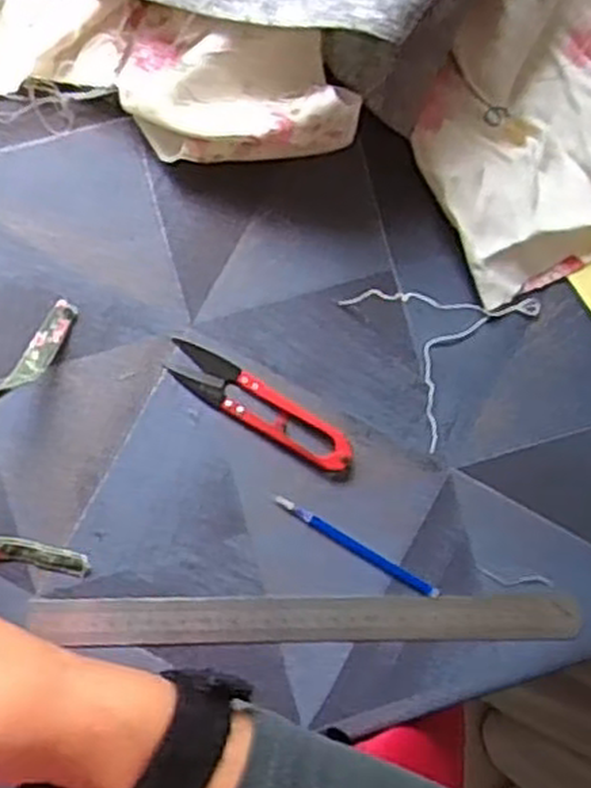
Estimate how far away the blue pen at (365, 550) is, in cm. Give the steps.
Opposite edges: (273, 498), (437, 597)
Real size across the view ~ 11.3 cm
Size in the image = sqrt((437 - 273)**2 + (597 - 498)**2) = 192 px
Focal length ~ 870 px
Depth = focal length * real size / size in the image = 870 * 11.3 / 192 = 51.2 cm
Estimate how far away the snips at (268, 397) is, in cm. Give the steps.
Opposite edges: (172, 342), (353, 451)
Real size across the view ~ 12.1 cm
Size in the image = sqrt((353 - 172)**2 + (451 - 342)**2) = 211 px
Depth = focal length * real size / size in the image = 870 * 12.1 / 211 = 49.9 cm
